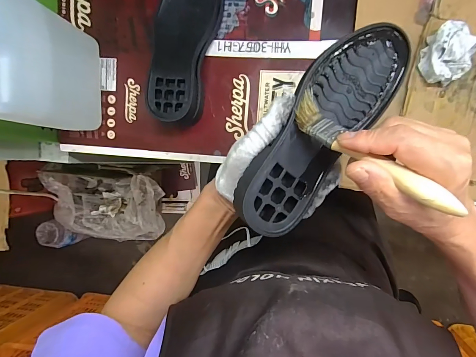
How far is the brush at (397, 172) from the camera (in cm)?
21.5
